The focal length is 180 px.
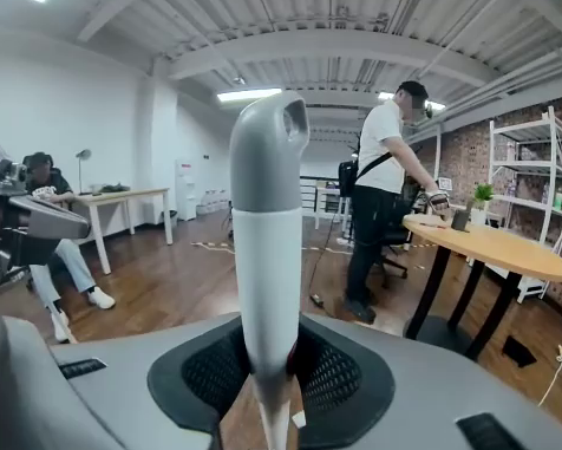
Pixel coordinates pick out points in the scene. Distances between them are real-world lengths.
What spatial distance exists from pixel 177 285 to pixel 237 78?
4.653 meters

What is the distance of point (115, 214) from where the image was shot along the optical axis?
3358 millimetres

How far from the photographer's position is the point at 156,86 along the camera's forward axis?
3140 mm

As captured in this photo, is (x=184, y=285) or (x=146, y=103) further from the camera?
(x=146, y=103)

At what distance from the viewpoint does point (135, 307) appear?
1.589 metres

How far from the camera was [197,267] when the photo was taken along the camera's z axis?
2655 millimetres

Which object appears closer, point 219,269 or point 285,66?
point 219,269

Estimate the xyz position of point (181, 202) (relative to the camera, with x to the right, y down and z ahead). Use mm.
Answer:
(-3206, -702, 5243)

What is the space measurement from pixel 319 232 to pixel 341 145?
5599 mm

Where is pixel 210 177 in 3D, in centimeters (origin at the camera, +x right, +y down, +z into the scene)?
(-295.7, -198.3, 705.1)

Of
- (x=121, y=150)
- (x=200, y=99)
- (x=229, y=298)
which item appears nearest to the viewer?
(x=229, y=298)

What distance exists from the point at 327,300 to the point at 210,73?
6610mm

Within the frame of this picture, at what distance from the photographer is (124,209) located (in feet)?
11.869

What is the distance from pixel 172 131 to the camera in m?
4.145

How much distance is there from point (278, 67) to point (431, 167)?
261.56 inches

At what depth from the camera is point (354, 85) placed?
15.695ft

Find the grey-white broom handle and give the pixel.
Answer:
(266, 239)

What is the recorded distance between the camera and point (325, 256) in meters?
3.397
